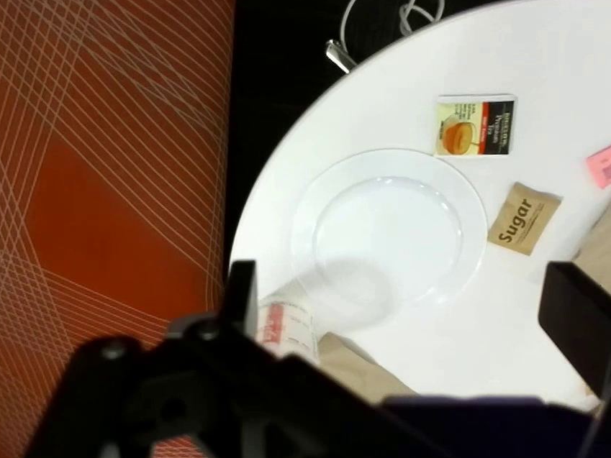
Please tell me whether point (447, 96) or point (228, 98) is farther from the camera. Answer: point (228, 98)
Please tell me whether the cup near (301, 334) or point (159, 159) is farther from the camera. Answer: point (159, 159)
Please tell me whether point (586, 350) or point (92, 351) is farther from the camera. Answer: point (586, 350)
